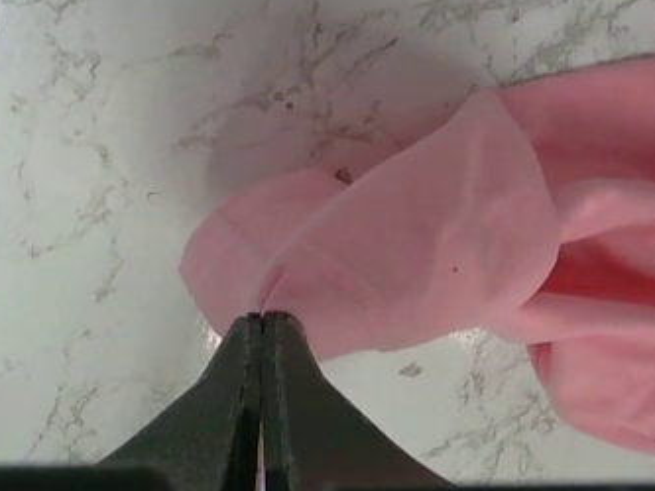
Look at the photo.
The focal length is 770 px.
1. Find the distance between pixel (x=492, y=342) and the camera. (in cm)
36.3 centimetres, roughly.
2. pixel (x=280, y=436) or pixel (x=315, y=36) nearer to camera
pixel (x=280, y=436)
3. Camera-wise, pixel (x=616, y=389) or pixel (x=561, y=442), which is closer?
The nearer one is pixel (x=616, y=389).
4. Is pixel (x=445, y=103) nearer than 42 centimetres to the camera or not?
Yes.
